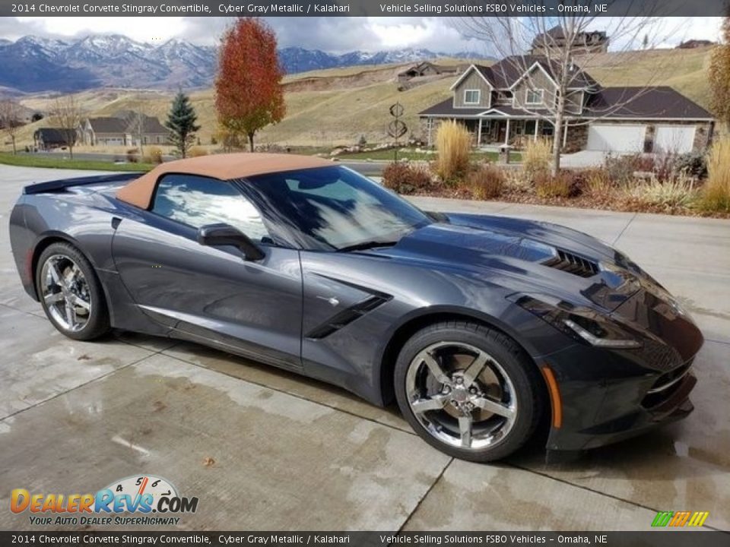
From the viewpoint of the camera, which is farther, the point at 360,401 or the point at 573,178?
the point at 573,178

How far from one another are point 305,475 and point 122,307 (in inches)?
74.8

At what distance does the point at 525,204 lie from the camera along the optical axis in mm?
10320

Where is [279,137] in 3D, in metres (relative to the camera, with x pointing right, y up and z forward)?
(-10.45, 16.58, 66.25)

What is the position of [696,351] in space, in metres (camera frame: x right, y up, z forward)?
(1.57, -0.37, 2.57)

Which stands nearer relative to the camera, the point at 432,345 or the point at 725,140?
the point at 432,345

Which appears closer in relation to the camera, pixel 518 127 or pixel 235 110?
pixel 235 110

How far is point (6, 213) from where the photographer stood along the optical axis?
912 cm

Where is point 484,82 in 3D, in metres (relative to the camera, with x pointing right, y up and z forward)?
(9.93, 15.96, 45.28)

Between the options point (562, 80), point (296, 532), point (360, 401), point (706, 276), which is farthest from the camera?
point (562, 80)

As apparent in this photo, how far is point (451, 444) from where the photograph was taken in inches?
101

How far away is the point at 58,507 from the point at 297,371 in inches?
49.2

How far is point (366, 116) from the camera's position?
69.8m

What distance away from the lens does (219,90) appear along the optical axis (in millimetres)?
26000

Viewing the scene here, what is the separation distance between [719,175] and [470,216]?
716 centimetres

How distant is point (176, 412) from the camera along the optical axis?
2.97 meters

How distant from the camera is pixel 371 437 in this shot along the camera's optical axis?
274 cm

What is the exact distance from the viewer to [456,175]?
1200 cm

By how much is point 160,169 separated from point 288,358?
1.66 meters

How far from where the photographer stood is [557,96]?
12195mm

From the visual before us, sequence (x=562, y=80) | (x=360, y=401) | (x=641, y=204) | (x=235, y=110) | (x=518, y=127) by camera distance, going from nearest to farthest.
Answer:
1. (x=360, y=401)
2. (x=641, y=204)
3. (x=562, y=80)
4. (x=235, y=110)
5. (x=518, y=127)

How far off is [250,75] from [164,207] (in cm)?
2436

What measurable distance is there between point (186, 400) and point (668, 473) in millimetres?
2482
